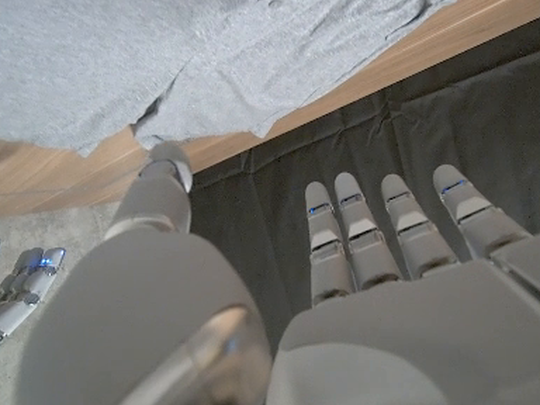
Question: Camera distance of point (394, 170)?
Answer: About 67.8 centimetres

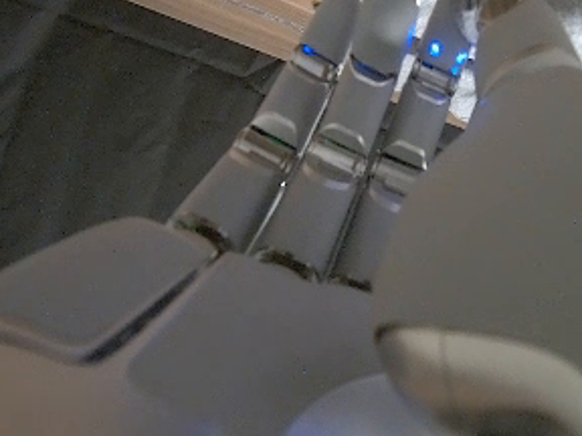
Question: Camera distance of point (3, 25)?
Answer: About 75.0 centimetres

